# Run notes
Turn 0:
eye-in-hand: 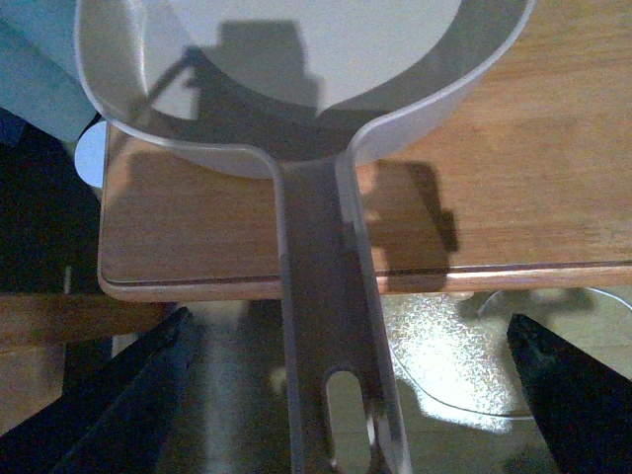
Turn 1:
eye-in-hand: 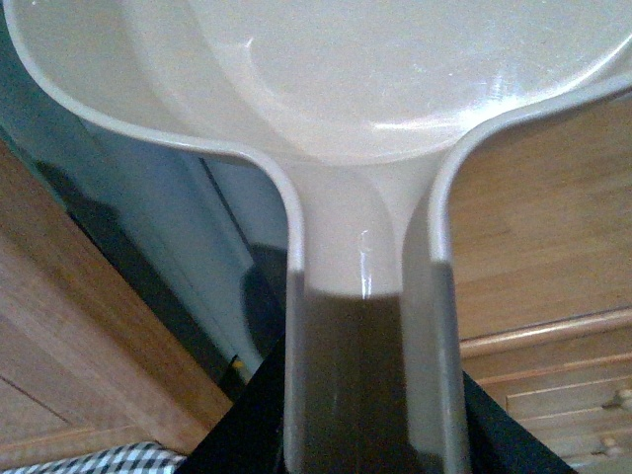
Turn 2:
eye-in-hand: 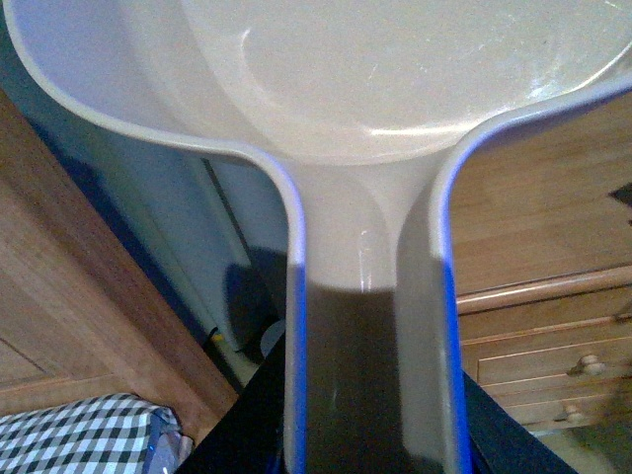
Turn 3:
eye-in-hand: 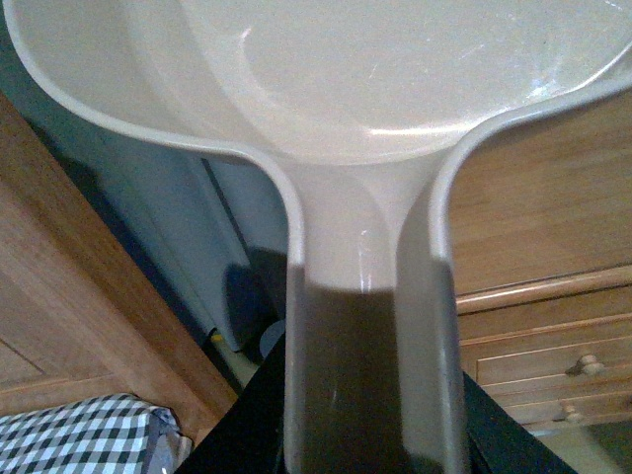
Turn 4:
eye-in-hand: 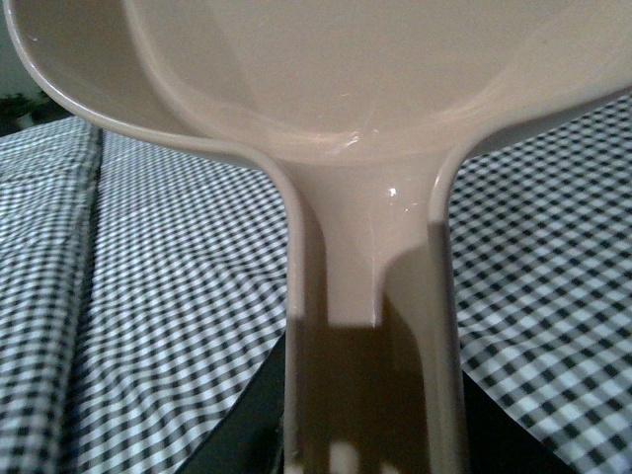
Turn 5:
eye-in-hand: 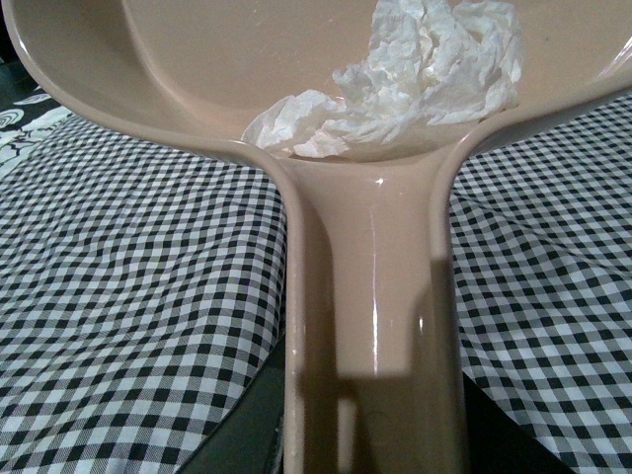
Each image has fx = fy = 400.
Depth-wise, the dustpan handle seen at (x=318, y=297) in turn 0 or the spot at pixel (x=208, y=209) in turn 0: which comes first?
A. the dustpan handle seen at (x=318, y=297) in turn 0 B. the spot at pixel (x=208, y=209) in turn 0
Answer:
A. the dustpan handle seen at (x=318, y=297) in turn 0
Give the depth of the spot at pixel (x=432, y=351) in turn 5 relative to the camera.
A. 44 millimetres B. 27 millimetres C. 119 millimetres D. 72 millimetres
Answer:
D. 72 millimetres
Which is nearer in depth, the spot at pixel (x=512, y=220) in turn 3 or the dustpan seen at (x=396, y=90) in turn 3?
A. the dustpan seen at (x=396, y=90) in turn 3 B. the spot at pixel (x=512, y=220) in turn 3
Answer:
A. the dustpan seen at (x=396, y=90) in turn 3
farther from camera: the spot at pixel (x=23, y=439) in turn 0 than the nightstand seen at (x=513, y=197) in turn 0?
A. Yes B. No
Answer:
B. No
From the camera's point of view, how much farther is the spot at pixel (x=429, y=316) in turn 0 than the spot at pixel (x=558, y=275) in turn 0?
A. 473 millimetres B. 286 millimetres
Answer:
A. 473 millimetres
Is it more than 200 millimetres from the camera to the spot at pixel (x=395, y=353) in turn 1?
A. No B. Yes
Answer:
A. No
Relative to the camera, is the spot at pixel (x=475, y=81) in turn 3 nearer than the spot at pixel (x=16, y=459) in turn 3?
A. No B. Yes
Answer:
B. Yes
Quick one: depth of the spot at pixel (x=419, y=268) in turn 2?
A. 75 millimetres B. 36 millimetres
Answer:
A. 75 millimetres
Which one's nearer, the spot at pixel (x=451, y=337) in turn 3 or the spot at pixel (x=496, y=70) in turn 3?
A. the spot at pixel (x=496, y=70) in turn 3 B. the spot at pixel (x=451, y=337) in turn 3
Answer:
B. the spot at pixel (x=451, y=337) in turn 3
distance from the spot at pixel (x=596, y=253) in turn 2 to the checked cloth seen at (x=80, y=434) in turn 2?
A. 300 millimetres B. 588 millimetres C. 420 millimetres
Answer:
B. 588 millimetres
